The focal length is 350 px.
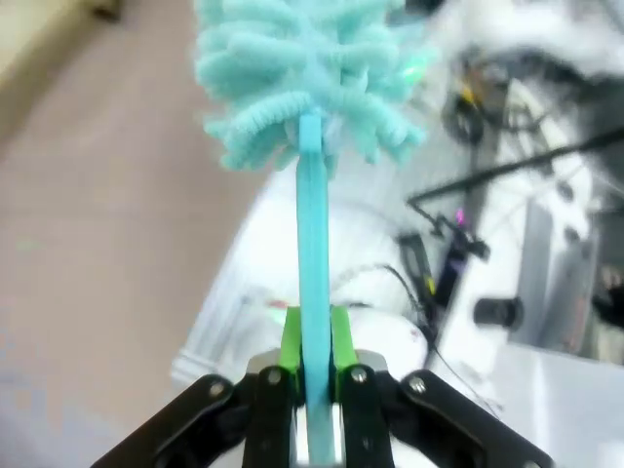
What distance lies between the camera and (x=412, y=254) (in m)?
0.733

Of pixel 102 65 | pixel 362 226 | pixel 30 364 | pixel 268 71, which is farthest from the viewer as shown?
pixel 362 226

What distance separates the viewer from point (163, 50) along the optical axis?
563mm

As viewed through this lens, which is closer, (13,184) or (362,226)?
(13,184)

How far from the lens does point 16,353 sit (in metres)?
0.376

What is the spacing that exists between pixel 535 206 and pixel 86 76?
1071 millimetres

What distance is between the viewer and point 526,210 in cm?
79.7

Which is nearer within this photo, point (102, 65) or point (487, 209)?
point (102, 65)

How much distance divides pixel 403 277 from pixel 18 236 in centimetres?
70.8

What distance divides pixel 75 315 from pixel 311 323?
46.9 centimetres

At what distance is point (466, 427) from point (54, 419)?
0.565 m

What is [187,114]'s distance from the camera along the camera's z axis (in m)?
0.569

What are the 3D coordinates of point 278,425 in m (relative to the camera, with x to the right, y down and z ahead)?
(-0.007, 0.047, 0.081)

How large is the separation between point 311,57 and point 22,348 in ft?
1.781

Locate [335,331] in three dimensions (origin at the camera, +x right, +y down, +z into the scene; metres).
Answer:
(0.012, 0.033, 0.126)

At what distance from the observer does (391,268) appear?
0.695 metres

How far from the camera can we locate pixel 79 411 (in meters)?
0.409

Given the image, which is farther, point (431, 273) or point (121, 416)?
point (431, 273)

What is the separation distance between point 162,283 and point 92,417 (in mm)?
242

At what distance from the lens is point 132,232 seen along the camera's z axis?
497 millimetres

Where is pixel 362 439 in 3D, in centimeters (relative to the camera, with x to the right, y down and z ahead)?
(1.4, 4.8, 7.6)

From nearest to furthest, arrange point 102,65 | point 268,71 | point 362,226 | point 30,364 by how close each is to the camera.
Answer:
point 268,71 → point 30,364 → point 102,65 → point 362,226

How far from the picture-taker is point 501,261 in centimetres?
75.2
